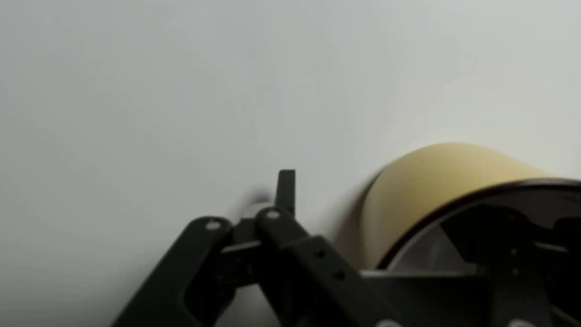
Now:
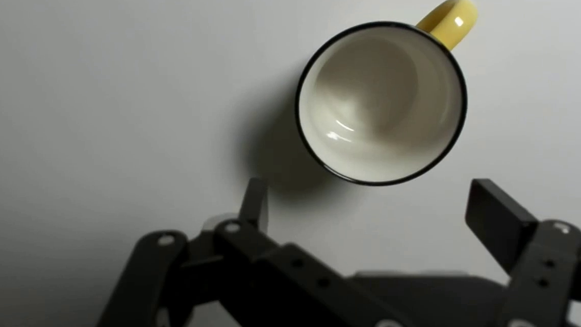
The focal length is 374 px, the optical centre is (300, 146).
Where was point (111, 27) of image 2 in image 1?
[47, 165]
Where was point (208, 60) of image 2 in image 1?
[202, 187]
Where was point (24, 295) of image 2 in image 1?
out of view
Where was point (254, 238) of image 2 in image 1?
on the gripper
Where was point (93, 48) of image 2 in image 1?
[23, 200]
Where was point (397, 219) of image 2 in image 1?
out of view
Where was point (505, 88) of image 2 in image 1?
out of view
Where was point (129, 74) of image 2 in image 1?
[85, 228]
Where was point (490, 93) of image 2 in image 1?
out of view
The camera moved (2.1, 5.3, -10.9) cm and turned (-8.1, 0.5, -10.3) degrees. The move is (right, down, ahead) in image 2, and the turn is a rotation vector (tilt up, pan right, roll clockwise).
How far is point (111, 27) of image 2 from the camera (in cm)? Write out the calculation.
Same point in image 1: (47, 165)
Lens distortion: small
Corrected for the turn = (47, 165) rotated by (8.1, -0.5, 10.3) degrees = (45, 65)
Parallax in x = 45 - 111 = -66 px
Pixels from centre = 45 - 300 = -255 px
Depth = (focal length × move right - pixels from centre × move ahead) / parallax = (374 × 2.1 - (-255) × (-10.9)) / (-66) = (785.4 - 2779.5) / (-66) = -1994.1 / (-66) = 30.2 cm
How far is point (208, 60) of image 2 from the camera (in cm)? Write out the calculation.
Same point in image 1: (202, 187)
Lens distortion: small
Corrected for the turn = (202, 187) rotated by (8.1, -0.5, 10.3) degrees = (198, 116)
Parallax in y = 116 - 60 = 56 px
Pixels from centre = 116 - 146 = -30 px
Depth = (focal length × move down - pixels from centre × move ahead) / parallax = (374 × 5.3 - (-30) × (-10.9)) / 56 = (1982.2 - 327) / 56 = 1655.2 / 56 = 29.6 cm
